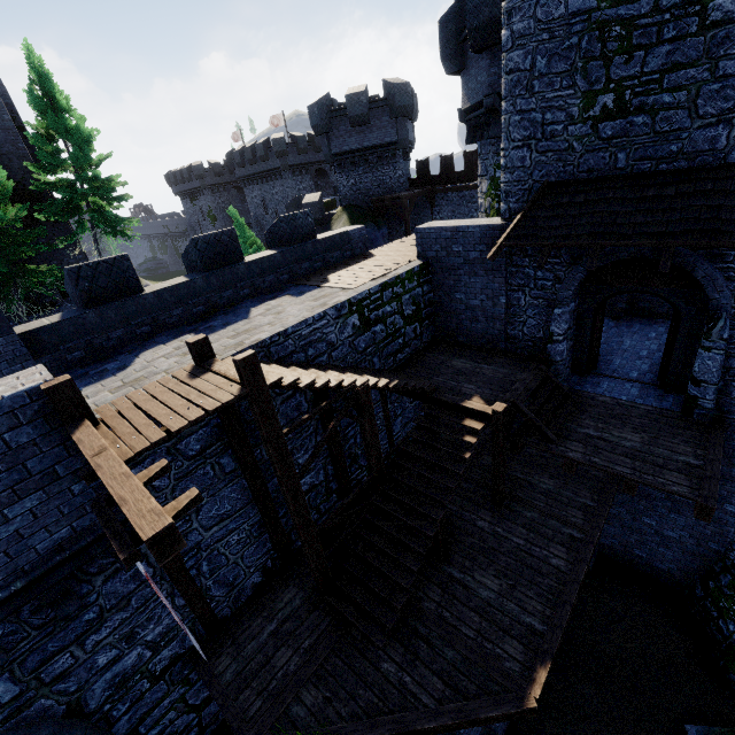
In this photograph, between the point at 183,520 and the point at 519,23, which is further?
the point at 519,23

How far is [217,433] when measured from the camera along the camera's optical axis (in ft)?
25.0

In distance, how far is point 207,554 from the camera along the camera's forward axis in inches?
316

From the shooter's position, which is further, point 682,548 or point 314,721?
point 682,548

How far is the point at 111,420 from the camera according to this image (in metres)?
5.52

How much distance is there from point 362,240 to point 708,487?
12.3 metres

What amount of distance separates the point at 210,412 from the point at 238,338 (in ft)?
10.9

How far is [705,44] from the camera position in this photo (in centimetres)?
644

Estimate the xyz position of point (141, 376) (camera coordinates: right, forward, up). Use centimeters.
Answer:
(-450, 734, -17)

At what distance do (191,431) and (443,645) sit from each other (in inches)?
267

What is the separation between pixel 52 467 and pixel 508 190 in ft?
36.6

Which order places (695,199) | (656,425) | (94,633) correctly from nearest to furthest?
(94,633)
(695,199)
(656,425)

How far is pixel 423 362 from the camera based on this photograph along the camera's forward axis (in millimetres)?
11891

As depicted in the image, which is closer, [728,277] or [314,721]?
[314,721]

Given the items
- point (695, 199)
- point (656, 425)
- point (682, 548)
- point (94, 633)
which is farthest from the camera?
point (682, 548)

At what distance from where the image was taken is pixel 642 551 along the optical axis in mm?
11625

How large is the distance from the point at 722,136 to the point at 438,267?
674 cm

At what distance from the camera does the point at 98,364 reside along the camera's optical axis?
824cm

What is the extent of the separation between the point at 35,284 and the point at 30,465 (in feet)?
73.5

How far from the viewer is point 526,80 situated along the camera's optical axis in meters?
8.32

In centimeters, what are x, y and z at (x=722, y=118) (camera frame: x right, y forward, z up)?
(647, 669, 453)

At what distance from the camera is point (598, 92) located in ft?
25.0

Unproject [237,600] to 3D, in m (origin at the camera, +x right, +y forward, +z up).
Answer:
(-3.16, 8.91, -5.64)
